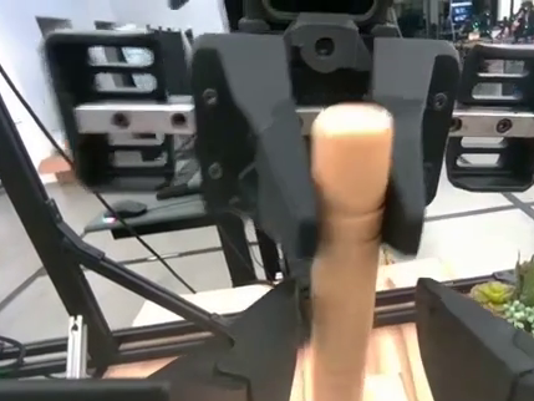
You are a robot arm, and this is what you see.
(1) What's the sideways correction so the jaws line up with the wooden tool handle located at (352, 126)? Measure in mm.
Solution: Measured left/right from the fingertips, the wooden tool handle located at (352, 126) sits 4 millimeters left.
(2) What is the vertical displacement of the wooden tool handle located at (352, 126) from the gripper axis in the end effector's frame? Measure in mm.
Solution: The gripper's vertical error to the wooden tool handle located at (352, 126), expressed in its own frame, is 47 millimeters up.
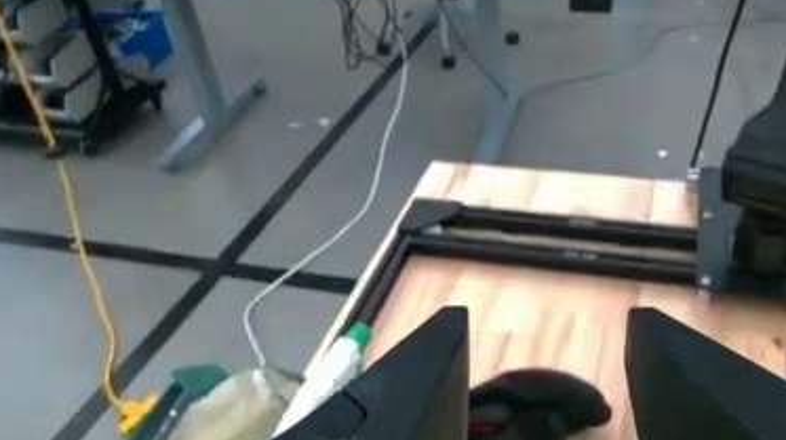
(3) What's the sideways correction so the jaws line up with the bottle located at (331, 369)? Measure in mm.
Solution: Measured left/right from the fingertips, the bottle located at (331, 369) sits 104 millimeters left.
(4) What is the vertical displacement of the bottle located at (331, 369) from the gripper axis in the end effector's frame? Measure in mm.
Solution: The gripper's vertical error to the bottle located at (331, 369), expressed in its own frame, is 161 millimeters down.
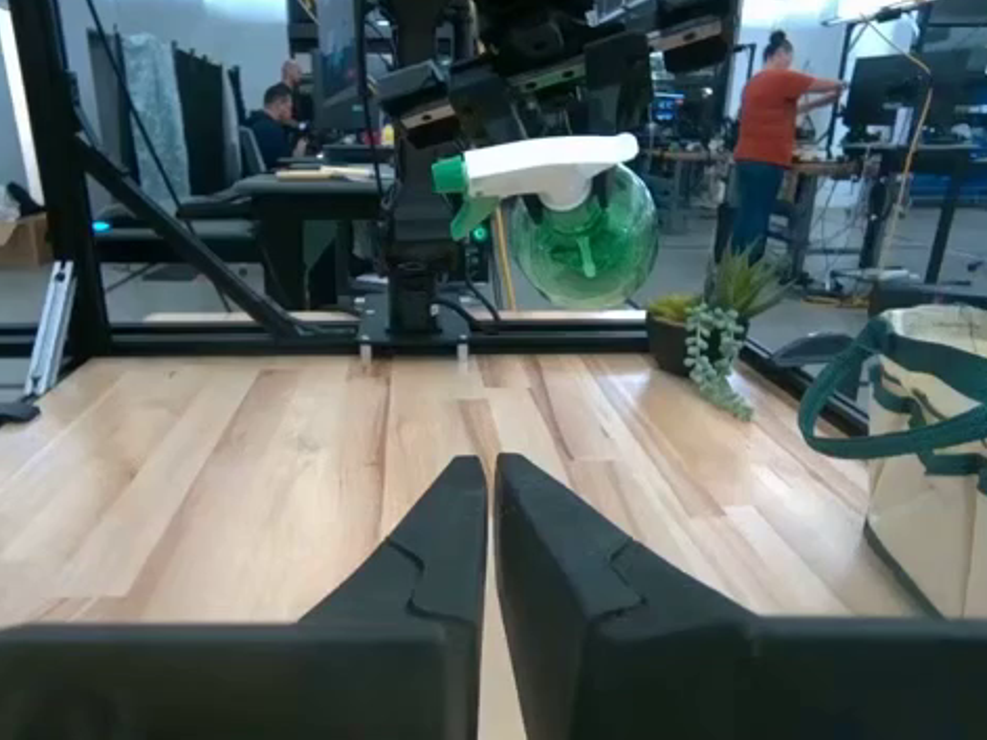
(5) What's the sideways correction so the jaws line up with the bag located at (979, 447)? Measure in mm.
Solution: Measured left/right from the fingertips, the bag located at (979, 447) sits 232 millimeters right.
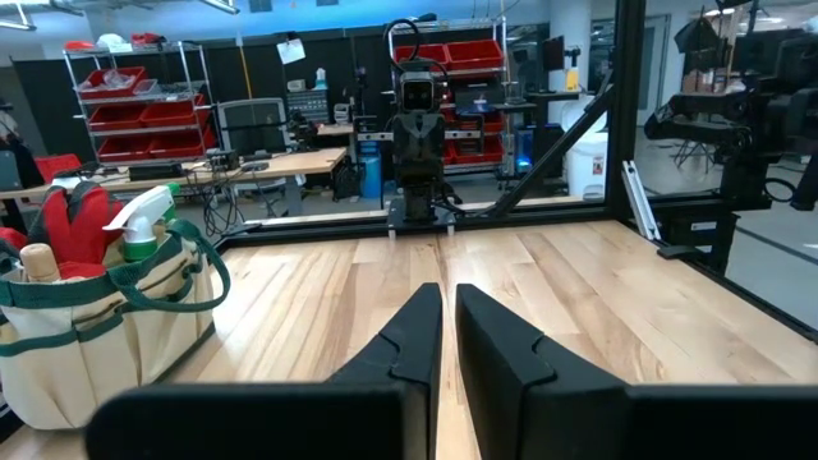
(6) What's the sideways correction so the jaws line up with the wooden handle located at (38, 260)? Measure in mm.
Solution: Measured left/right from the fingertips, the wooden handle located at (38, 260) sits 298 millimeters left.
